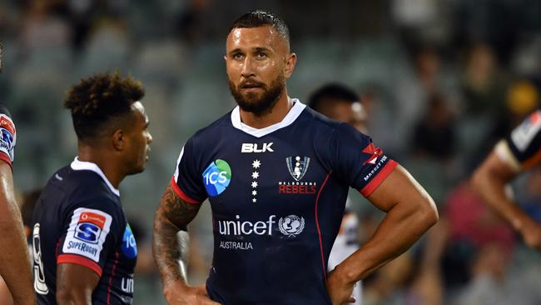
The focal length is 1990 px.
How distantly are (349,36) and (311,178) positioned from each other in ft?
58.6

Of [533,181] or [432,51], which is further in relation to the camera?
[432,51]

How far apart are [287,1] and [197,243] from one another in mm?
6991

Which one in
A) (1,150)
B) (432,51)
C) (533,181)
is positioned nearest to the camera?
(1,150)

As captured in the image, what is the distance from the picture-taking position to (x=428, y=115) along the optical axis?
72.9 ft

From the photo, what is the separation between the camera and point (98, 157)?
35.0 feet

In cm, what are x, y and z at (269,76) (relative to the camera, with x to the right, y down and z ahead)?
(-1, -36, 927)

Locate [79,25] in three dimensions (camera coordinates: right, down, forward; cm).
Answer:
(-255, -169, 2648)

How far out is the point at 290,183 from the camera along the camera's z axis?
9195 mm

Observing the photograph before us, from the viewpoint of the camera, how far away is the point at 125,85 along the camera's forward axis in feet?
36.1

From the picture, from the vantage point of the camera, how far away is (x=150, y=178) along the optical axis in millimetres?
23109

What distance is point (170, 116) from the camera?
25.0 m

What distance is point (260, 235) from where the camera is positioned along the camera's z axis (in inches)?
365

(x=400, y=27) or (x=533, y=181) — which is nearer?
(x=533, y=181)

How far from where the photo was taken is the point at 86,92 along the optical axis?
35.5 ft

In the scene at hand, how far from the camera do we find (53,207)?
1014cm

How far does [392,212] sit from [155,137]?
15796mm

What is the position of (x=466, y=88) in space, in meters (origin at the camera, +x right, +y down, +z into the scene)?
(2.27, -0.74, 22.97)

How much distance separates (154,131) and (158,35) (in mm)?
2360

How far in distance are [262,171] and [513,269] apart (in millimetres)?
10735

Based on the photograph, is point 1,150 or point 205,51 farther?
point 205,51

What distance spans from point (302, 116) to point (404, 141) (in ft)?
43.4

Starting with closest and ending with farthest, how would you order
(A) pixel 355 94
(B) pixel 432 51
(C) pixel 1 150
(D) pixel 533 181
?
(C) pixel 1 150
(A) pixel 355 94
(D) pixel 533 181
(B) pixel 432 51
